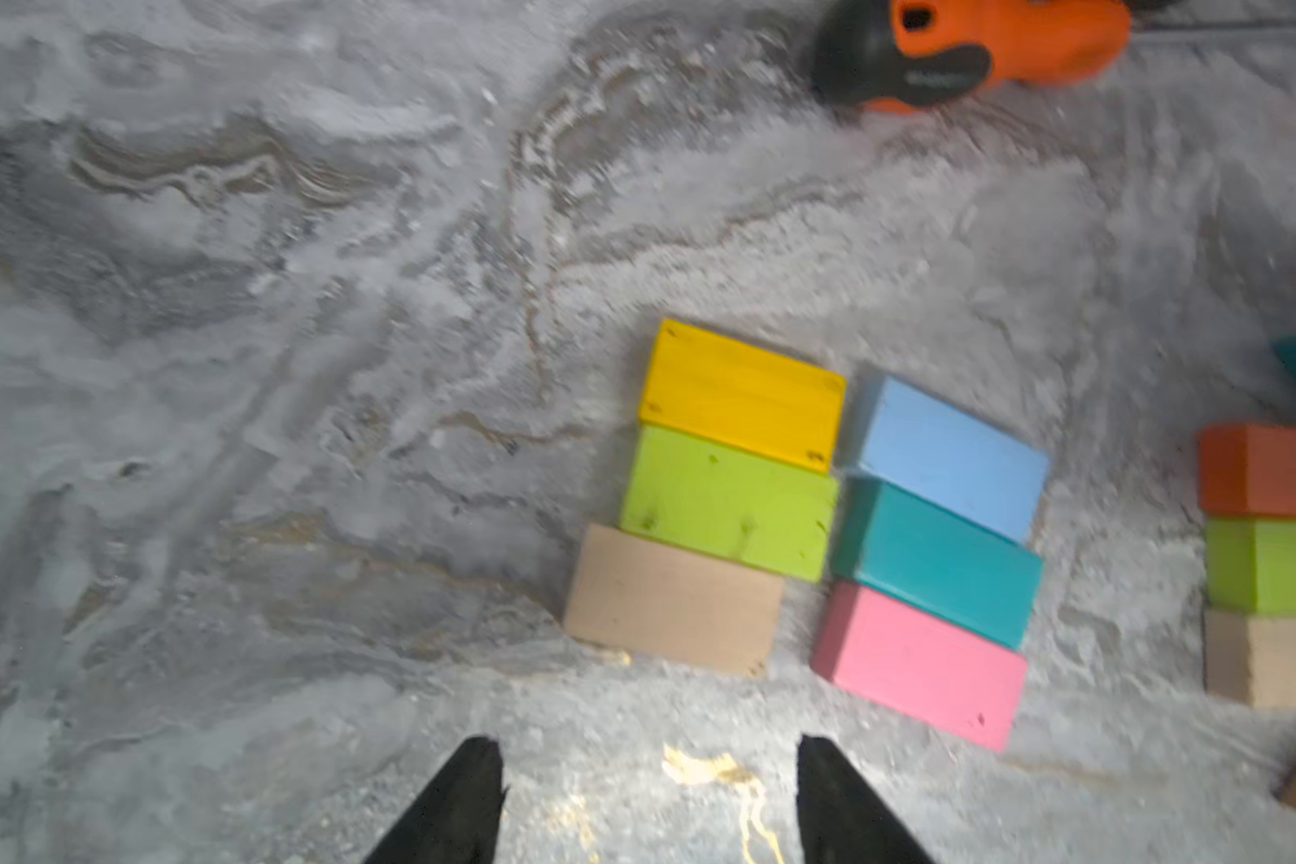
Question: Compute the real length of the yellow block at pixel (741, 392). Report lengths in inches. Just the number.
Answer: 2.4

Question: The light blue block at pixel (949, 457) length? Report lengths in inches. Just the number.
Answer: 2.6

Question: Give your best guess for how wide the yellow block at pixel (741, 392) is. Report lengths in inches. Just the number.
Answer: 1.1

Question: Would you mind estimating how wide the light blue block at pixel (949, 457) is? Report lengths in inches. Just the number.
Answer: 1.1

Question: How far is the light blue block at pixel (949, 457) located from the yellow block at pixel (741, 392)? Report lengths in inches. Just the number.
Answer: 2.7

